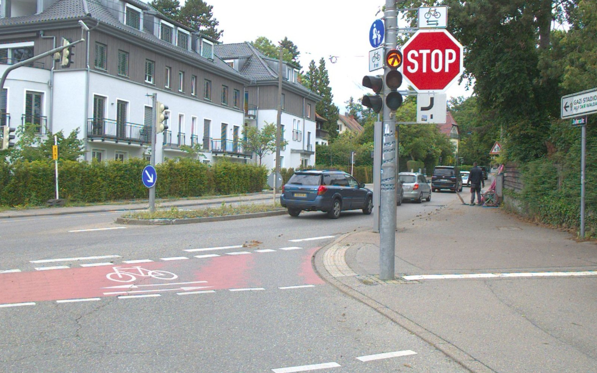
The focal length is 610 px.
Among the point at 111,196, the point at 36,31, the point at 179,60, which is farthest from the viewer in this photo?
the point at 179,60

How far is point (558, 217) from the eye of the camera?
16.1 meters

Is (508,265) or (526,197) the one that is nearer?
(508,265)

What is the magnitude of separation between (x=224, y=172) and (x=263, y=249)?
24.6 meters

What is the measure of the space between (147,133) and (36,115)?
7.49 meters

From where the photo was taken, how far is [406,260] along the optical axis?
35.6 feet

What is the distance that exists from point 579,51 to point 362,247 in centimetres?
771

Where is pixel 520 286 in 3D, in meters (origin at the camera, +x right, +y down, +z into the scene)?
(3.01, 1.30, 8.36)

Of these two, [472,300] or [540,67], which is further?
[540,67]

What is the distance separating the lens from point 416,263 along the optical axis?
1041 cm

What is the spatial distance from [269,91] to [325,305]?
5297cm

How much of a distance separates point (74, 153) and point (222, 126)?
19.4 meters

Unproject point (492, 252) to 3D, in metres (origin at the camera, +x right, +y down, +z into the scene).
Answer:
(3.69, 1.19, 11.69)

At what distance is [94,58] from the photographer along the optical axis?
35371mm

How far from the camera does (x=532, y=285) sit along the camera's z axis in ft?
27.8

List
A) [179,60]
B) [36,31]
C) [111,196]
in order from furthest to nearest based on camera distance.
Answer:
[179,60] > [36,31] > [111,196]

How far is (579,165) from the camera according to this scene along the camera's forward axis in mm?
14852

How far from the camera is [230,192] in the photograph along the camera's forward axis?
36925 millimetres

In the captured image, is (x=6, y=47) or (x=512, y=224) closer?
(x=512, y=224)

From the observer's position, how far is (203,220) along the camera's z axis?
17.7m

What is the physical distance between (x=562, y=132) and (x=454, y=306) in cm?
1082

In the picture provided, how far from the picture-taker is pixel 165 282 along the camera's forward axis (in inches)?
332

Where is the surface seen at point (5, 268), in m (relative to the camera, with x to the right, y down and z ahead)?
(-4.42, 1.18, 9.12)
